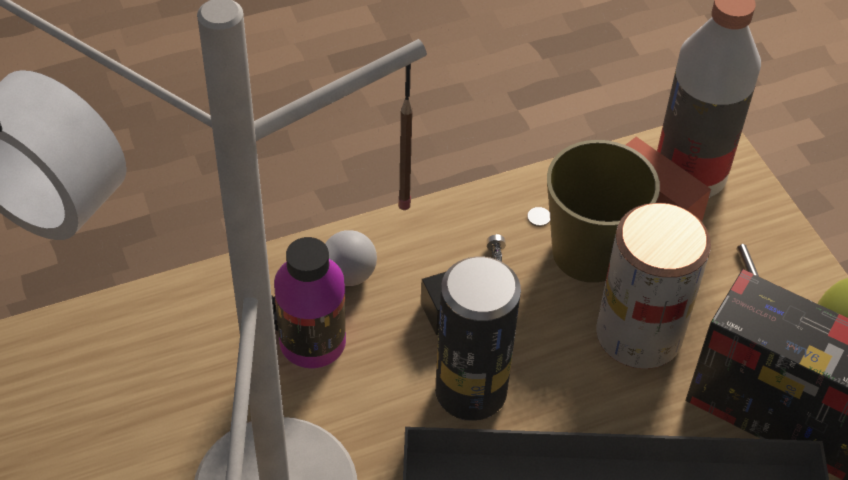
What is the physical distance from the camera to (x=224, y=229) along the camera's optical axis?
2063 millimetres

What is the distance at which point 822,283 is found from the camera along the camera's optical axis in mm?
1107

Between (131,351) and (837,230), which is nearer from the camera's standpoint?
(131,351)

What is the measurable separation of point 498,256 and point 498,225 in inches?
1.65

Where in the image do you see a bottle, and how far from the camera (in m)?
(310, 305), 0.986 m

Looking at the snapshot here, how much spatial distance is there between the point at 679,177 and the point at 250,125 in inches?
20.32

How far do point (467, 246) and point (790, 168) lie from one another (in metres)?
1.179

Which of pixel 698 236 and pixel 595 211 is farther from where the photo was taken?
pixel 595 211

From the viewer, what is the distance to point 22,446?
99.7 cm

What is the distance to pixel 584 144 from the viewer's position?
3.529 feet

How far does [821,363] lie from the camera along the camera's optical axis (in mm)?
937

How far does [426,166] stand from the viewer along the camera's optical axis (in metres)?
2.150

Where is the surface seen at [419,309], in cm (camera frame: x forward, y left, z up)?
(108.1, 0.3, -5.4)

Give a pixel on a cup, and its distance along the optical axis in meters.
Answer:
(596, 195), 1.113 meters

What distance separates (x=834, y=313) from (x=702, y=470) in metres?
0.145

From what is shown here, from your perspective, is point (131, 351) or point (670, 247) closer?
point (670, 247)

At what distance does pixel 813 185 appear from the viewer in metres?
2.147

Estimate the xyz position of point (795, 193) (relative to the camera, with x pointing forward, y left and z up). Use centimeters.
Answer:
(213.6, -56.6, 7.1)

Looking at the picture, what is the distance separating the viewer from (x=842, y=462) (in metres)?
0.983
